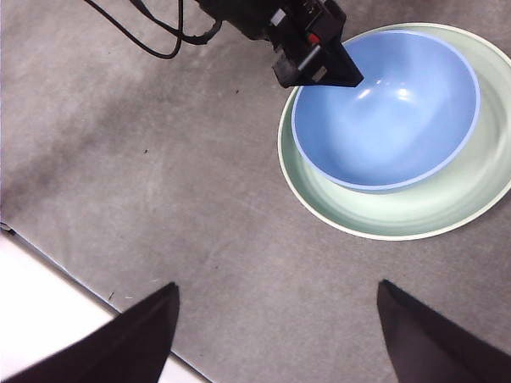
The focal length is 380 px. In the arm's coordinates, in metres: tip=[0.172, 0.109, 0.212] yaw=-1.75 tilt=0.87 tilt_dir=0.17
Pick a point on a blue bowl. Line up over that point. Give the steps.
Blue bowl: at (381, 135)
Going straight down, the gripper lands at: (371, 343)
Gap right in the picture ≈ 0.025 m
Gap up in the picture ≈ 0.174 m
Picture right, in the arm's axes = (cos(yaw), sin(yaw)) = (cos(-1.75), sin(-1.75)) = (-0.178, -0.984)
Picture up, in the arm's axes = (-sin(yaw), cos(yaw)) = (0.984, -0.178)
Move = gap right × picture right + gap up × picture up = 0.025 × (-0.178, -0.984) + 0.174 × (0.984, -0.178) = (0.167, -0.056) m
New position = tip + move = (0.172, 0.109) + (0.167, -0.056) = (0.339, 0.053) m
Distance to move = √(0.167² + (-0.056)²) = 0.176 m
Lined up already (within 0.02 m)? 0.176 ≥ 0.02, so no
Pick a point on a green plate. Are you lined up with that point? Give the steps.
Green plate: at (443, 202)
Going straight down, the gripper lands at: (371, 343)
Gap right in the picture ≈ 0.066 m
Gap up in the picture ≈ 0.102 m
Picture right, in the arm's axes = (cos(yaw), sin(yaw)) = (cos(-1.75), sin(-1.75)) = (-0.178, -0.984)
Picture up, in the arm's axes = (-sin(yaw), cos(yaw)) = (0.984, -0.178)
Move = gap right × picture right + gap up × picture up = 0.066 × (-0.178, -0.984) + 0.102 × (0.984, -0.178) = (0.089, -0.083) m
New position = tip + move = (0.172, 0.109) + (0.089, -0.083) = (0.261, 0.026) m
Distance to move = √(0.089² + (-0.083)²) = 0.122 m
Lined up (within 0.02 m)? 0.122 ≥ 0.02, so no
